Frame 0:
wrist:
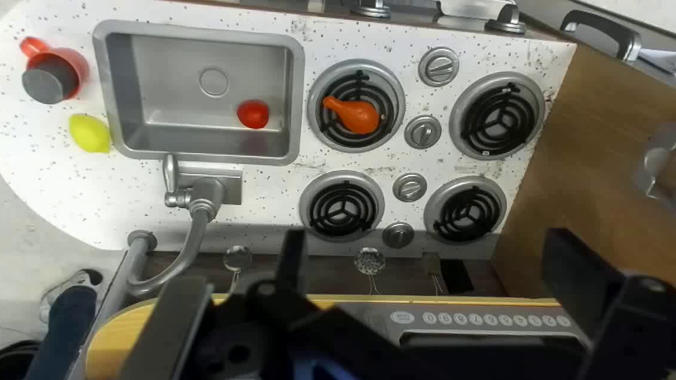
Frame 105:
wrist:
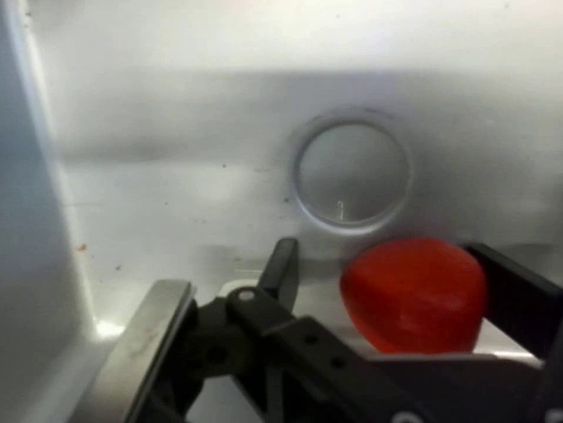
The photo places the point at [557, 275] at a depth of 6.0 in.
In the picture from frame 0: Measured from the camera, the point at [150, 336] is 3.7 in away.
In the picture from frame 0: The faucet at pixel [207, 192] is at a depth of 23.5 in.
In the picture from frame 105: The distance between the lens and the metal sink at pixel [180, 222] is 6.4 in.
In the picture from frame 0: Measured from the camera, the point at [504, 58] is 21.1 in away.
